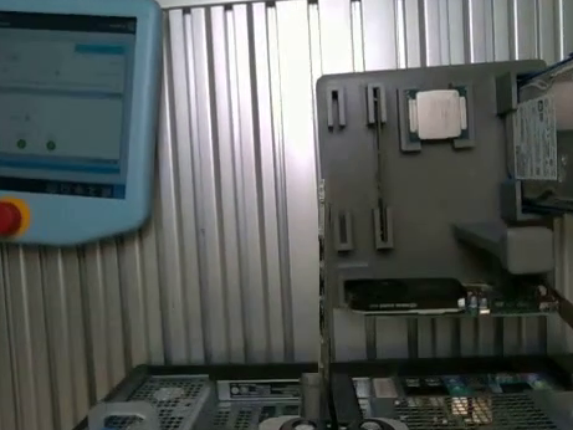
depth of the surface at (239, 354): 47.9 cm
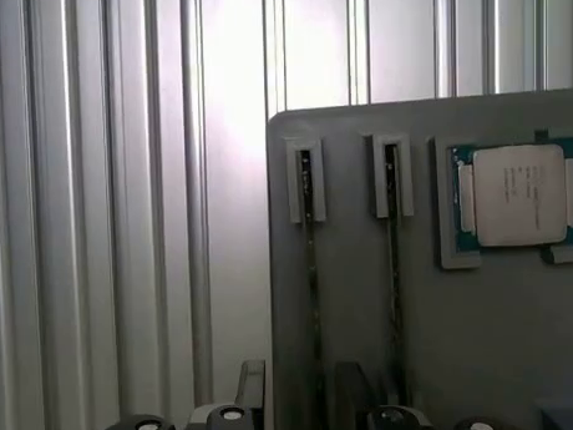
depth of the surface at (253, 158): 23.5 cm
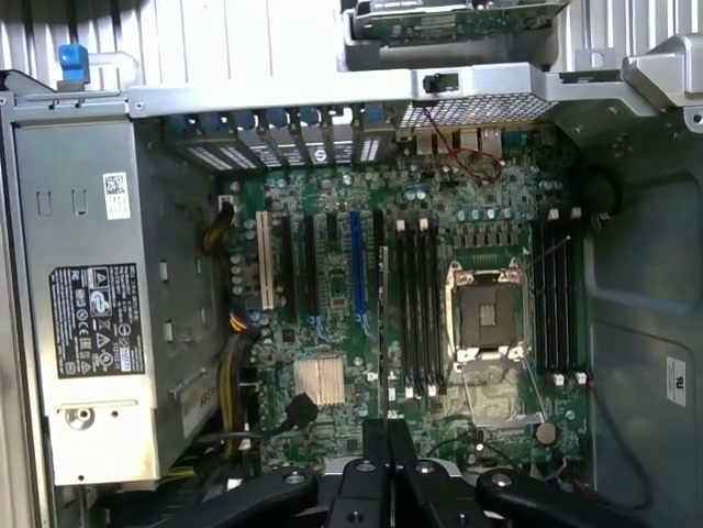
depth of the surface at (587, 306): 39.5 cm
